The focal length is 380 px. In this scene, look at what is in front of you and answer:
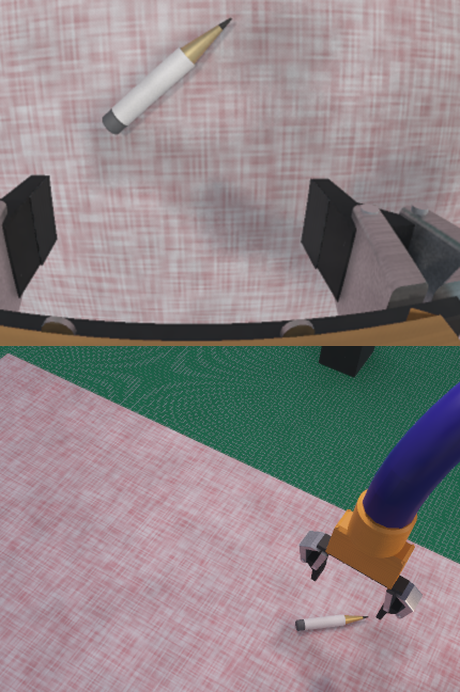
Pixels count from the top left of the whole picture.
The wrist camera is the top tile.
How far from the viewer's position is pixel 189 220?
0.254 metres

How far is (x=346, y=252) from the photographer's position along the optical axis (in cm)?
8.7

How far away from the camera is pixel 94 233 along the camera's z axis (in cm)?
25.3

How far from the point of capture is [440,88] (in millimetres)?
234

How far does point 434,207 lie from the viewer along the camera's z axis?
0.268 meters

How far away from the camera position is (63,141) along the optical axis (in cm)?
22.8

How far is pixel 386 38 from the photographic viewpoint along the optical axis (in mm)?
220

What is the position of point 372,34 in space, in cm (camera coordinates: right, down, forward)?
(9.2, -8.4, 21.8)

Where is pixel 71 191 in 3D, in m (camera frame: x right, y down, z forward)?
(-0.106, 0.014, 0.241)

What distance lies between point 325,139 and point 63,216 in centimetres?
18.4

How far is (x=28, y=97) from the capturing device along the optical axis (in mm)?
215
